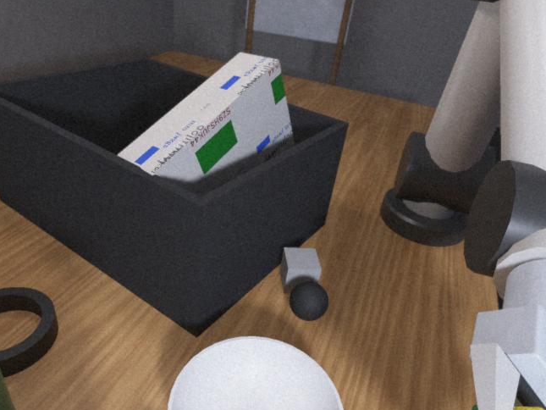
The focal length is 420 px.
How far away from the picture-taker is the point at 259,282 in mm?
533

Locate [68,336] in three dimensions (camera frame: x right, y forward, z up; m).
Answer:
(-0.215, 0.424, -0.138)

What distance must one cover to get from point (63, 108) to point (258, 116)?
0.340 meters

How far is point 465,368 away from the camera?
459 mm

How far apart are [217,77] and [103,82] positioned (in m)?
0.290

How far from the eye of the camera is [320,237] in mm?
636

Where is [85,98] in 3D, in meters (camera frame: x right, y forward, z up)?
(-0.300, 0.660, 0.170)

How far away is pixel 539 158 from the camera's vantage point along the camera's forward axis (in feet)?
1.222

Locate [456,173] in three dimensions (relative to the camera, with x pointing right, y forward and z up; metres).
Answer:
(0.261, 0.608, 0.045)

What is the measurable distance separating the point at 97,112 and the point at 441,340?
61.4cm

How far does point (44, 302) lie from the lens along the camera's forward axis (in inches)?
16.82

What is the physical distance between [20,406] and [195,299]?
0.587 ft

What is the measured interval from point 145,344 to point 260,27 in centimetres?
159.7

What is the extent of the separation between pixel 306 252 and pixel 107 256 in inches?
9.63

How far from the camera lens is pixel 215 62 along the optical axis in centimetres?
144.3

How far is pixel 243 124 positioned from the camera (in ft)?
1.559

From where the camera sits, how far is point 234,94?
457mm

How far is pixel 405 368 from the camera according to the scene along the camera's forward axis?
0.449 m
